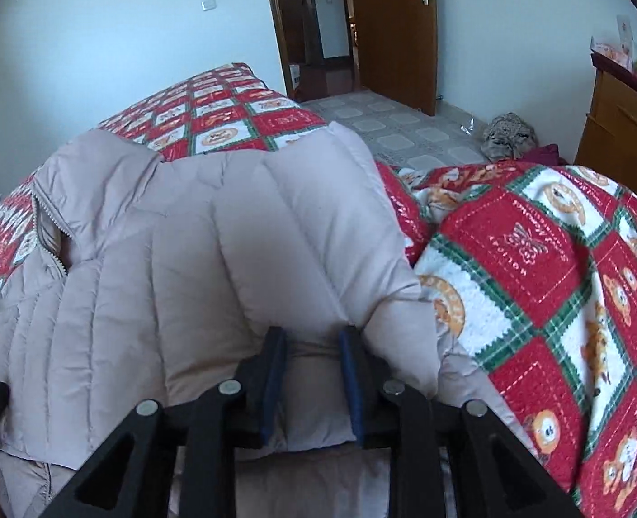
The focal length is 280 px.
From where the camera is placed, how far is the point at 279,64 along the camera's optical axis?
66.21 inches

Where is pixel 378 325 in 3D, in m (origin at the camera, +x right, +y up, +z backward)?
(0.023, -0.026, -0.105)

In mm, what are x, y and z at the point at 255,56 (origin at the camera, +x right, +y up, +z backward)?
(-436, 1453, -1566)

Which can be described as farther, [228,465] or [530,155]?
[530,155]

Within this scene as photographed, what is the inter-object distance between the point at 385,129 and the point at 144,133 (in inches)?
56.10

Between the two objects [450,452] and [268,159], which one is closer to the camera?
[450,452]

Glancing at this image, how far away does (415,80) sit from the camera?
156.6 cm

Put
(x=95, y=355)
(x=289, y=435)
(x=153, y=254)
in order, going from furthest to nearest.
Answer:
(x=153, y=254) > (x=95, y=355) > (x=289, y=435)

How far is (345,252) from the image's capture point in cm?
12.2

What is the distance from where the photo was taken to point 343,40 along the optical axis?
284.8 centimetres

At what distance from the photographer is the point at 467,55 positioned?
44.88 inches

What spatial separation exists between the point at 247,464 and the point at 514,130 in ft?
5.125

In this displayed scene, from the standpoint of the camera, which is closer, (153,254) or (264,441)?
(264,441)

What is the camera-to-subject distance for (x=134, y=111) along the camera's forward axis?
0.690 metres

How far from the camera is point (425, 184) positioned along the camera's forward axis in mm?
312

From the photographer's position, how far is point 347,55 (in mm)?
3026

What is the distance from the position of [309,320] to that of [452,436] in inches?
2.82

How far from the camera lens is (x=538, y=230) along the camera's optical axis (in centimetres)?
13.9

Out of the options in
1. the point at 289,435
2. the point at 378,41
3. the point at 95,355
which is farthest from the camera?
the point at 378,41

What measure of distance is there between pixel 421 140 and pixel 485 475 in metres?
1.628

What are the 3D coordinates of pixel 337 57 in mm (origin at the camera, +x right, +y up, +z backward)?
(270, 2687, -2991)

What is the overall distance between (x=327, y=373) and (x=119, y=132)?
75.6cm

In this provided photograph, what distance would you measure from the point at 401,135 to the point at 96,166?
5.140ft
